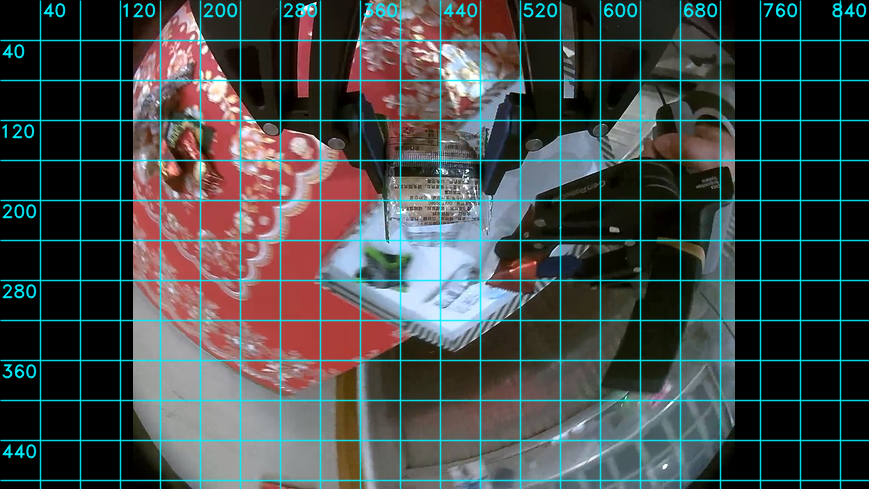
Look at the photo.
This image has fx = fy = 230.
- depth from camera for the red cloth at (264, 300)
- 0.250 meters
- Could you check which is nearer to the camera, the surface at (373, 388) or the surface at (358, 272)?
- the surface at (358, 272)
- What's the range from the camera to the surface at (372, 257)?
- 0.215 meters
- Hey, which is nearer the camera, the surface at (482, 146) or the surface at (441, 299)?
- the surface at (482, 146)
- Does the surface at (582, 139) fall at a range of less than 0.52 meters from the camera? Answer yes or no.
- yes
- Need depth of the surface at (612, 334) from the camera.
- 0.298 meters
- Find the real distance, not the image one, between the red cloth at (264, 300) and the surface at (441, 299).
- 0.248 meters
